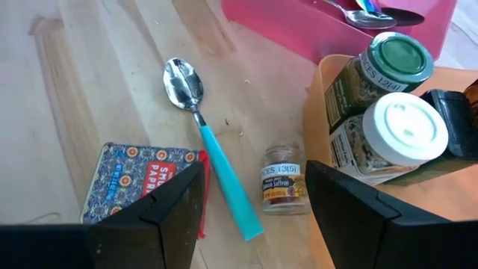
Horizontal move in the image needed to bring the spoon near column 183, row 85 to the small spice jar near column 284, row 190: right.
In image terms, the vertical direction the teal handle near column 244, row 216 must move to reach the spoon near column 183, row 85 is up.
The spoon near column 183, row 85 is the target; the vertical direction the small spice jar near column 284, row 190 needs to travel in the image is up.
